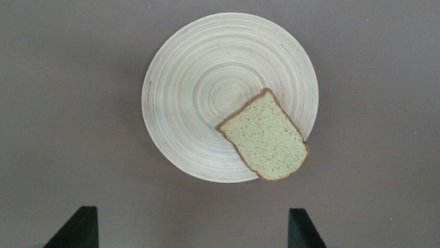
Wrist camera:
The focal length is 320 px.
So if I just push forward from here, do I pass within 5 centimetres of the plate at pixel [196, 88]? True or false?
true
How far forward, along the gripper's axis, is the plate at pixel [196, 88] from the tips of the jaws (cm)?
Roughly 41 centimetres.
